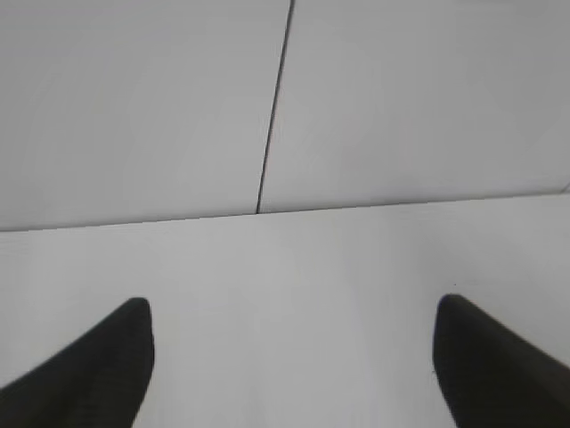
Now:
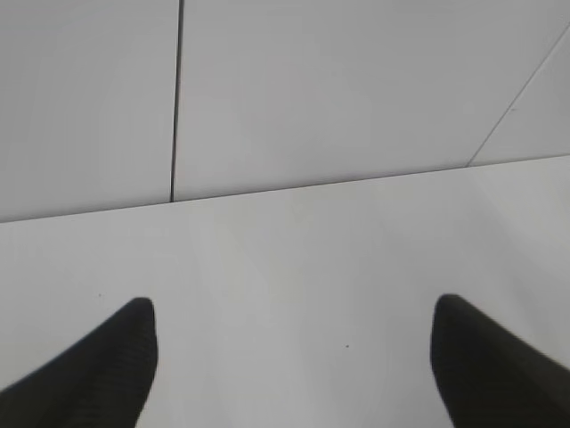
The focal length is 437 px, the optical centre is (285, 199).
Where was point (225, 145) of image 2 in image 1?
[310, 162]
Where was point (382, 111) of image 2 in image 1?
[469, 135]
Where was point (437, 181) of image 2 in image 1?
[522, 208]
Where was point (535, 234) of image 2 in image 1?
out of view
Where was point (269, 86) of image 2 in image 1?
[358, 107]
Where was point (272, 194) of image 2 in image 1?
[349, 212]
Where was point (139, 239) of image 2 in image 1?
[225, 247]
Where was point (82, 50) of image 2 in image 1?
[194, 72]
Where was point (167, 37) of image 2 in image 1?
[270, 61]
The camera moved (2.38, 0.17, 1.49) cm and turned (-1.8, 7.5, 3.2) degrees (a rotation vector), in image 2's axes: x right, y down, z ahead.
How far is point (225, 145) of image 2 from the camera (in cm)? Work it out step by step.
Match in image 1: (310, 162)
Lens distortion: small
Corrected for the turn = (310, 162) rotated by (1.8, -7.5, -3.2) degrees = (250, 148)
Parallax in x = 250 - 225 = 25 px
Pixels from centre = 250 - 285 = -35 px
Depth = (focal length * move right - pixels from centre * move ahead) / parallax = (437 * 2.38 - (-35) * 1.49) / 25 = (1040.06 - (-52.15)) / 25 = 1092.21 / 25 = 43.7 cm
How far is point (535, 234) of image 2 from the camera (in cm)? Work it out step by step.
Match in image 1: out of view, so can't triangulate
Depth: about 54.4 cm
